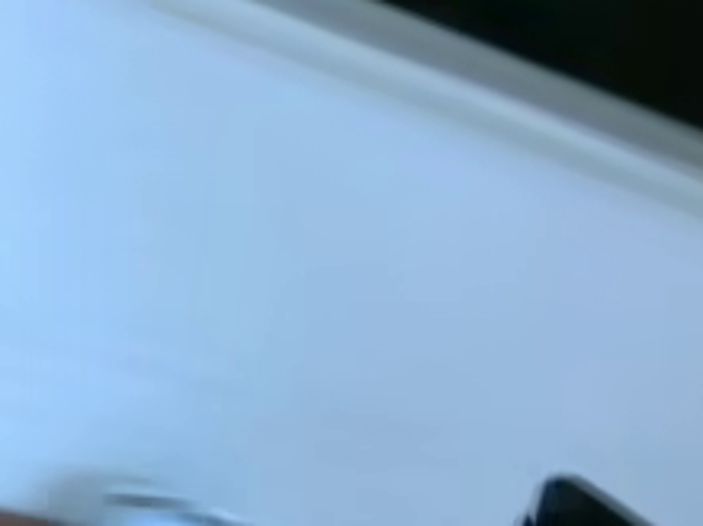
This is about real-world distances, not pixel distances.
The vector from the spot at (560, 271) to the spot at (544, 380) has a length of 87 mm.
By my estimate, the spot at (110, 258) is 523 mm from the camera.
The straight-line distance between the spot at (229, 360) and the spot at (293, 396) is 53 mm.
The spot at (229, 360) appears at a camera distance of 593 mm.
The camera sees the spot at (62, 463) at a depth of 614 mm.
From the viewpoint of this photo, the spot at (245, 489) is 673 mm away.
